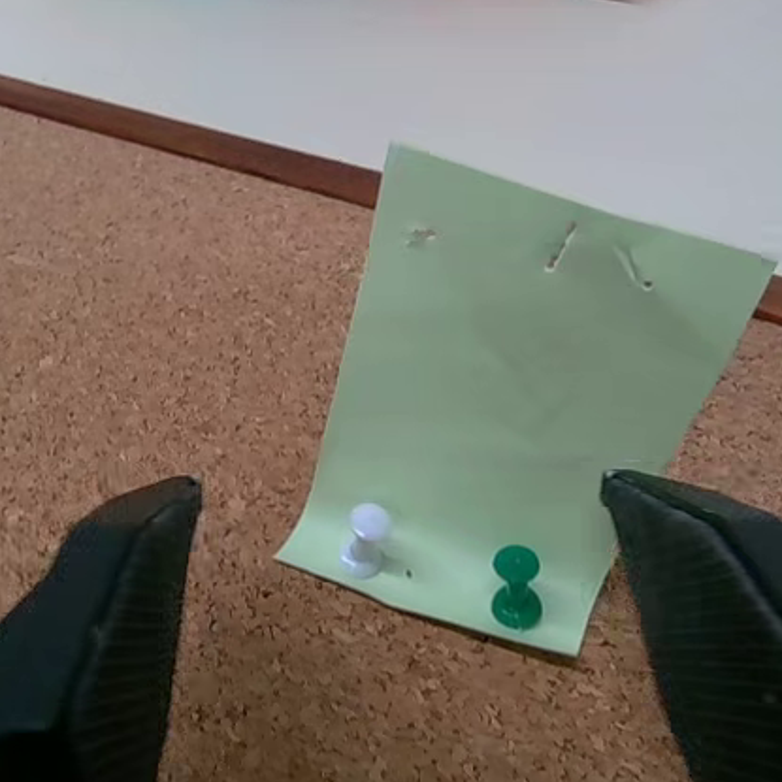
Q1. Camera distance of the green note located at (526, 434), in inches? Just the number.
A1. 4.5

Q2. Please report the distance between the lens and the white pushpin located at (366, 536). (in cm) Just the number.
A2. 11.7

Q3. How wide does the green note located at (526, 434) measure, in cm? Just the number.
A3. 5.2

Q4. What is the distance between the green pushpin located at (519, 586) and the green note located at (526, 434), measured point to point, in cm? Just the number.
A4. 2.4

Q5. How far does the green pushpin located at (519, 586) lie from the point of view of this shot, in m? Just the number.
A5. 0.113

